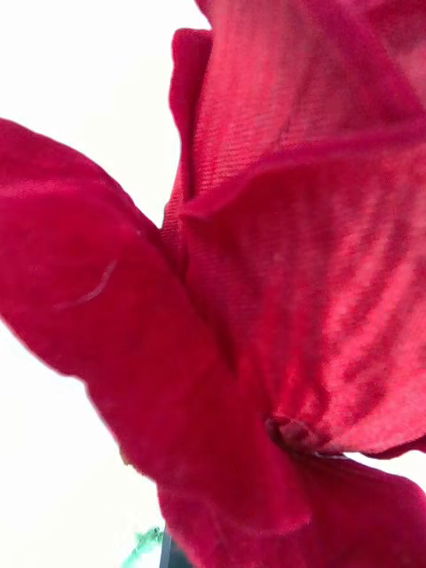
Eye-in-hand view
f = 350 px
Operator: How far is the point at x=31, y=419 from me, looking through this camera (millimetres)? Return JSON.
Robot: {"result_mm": 276}
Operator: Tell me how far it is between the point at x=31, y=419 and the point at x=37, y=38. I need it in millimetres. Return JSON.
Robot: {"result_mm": 268}
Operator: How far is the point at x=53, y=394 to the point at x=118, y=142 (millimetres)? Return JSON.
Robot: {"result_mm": 195}
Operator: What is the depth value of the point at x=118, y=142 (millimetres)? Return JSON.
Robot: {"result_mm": 229}
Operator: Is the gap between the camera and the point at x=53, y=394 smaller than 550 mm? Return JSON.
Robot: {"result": true}
